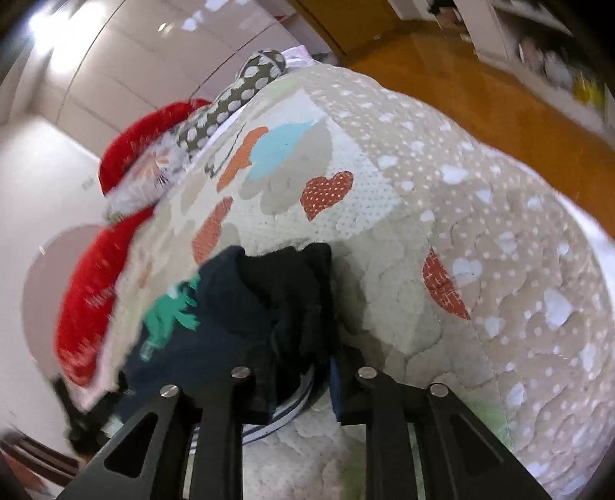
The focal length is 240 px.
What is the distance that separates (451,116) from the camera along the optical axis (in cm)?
77.4

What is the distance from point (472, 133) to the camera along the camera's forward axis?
2.244 feet

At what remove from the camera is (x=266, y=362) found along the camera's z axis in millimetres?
86

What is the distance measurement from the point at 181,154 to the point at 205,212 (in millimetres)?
575

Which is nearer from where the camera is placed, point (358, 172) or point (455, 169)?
point (455, 169)

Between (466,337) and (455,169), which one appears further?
(455,169)

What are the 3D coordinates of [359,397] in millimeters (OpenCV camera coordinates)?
(19, 44, 67)

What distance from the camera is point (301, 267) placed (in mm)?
122

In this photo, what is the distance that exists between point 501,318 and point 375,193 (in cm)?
10.6

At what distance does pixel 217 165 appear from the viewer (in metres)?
0.38

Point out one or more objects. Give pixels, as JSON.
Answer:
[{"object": "pants", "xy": [284, 307]}, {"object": "wooden floor", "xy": [499, 96]}]

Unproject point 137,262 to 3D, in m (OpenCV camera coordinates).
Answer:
(-0.494, -0.009, 0.580)

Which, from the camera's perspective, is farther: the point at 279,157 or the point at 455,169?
the point at 279,157

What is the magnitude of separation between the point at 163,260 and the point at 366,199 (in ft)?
1.24

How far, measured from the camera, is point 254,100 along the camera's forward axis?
1.571ft

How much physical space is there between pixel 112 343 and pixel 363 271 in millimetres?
728

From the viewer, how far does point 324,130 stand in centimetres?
20.8

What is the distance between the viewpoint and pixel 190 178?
507 millimetres
